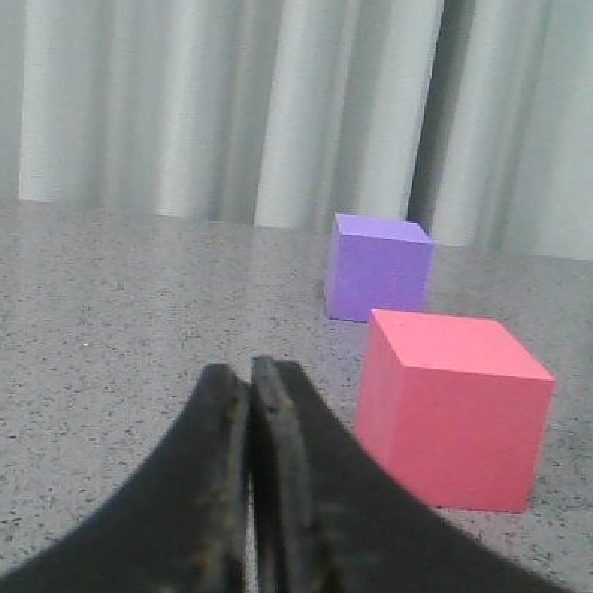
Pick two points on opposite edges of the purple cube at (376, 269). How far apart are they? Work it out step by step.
Real size ~ 6.3 cm
Edges: (329, 264), (426, 276)
Size in pixels = sqrt((426 - 329)**2 + (276 - 264)**2) = 98 px
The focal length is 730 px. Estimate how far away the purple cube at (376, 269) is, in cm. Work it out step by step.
Depth = focal length * real size / size in pixels = 730 * 6.3 / 98 = 46.9 cm
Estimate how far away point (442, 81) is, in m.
0.709
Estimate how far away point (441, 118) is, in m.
0.717
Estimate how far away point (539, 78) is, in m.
0.720
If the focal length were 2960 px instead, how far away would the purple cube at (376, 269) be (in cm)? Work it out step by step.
Depth = focal length * real size / size in pixels = 2960 * 6.3 / 98 = 190.3 cm
